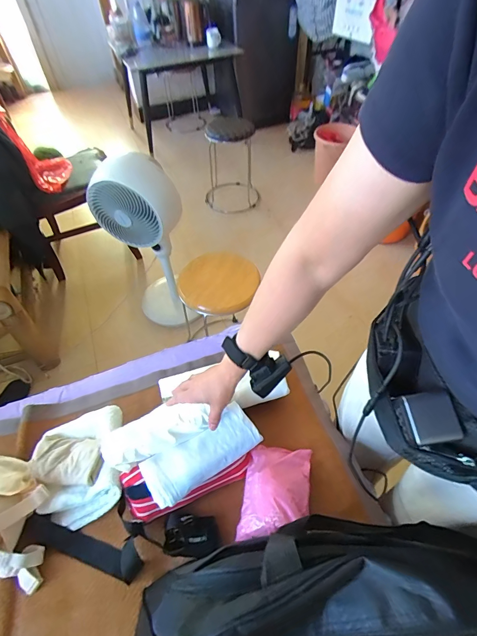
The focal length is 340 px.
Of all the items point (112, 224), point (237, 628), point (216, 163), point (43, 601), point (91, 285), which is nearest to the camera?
point (237, 628)

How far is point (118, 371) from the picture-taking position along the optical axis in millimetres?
880

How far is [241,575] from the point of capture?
367mm

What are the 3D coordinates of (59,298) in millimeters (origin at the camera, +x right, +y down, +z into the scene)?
(-965, -105, 1828)

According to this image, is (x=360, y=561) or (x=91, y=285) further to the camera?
(x=91, y=285)

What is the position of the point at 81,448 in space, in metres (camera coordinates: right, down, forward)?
(-0.302, 0.252, 0.650)

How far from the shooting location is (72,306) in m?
1.91

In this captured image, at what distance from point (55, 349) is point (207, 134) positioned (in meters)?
1.35

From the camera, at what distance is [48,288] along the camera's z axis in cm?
175.6

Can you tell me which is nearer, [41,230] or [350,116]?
[41,230]

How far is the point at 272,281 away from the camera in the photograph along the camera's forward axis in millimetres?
412

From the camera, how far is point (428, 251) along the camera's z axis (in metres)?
0.34

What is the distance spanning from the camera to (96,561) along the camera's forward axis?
0.60 meters

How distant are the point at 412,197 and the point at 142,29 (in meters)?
2.76

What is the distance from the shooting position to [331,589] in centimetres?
34.2

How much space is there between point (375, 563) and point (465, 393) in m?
0.19

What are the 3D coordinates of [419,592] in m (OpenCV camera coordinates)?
(0.170, 0.258, 0.317)

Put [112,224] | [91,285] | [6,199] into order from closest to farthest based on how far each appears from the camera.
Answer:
1. [112,224]
2. [6,199]
3. [91,285]

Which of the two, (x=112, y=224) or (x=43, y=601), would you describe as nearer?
(x=43, y=601)

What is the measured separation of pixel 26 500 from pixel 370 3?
8.113 ft

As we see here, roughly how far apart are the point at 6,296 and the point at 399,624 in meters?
1.29

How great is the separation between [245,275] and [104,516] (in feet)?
2.63

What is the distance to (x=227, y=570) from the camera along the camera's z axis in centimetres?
37.5
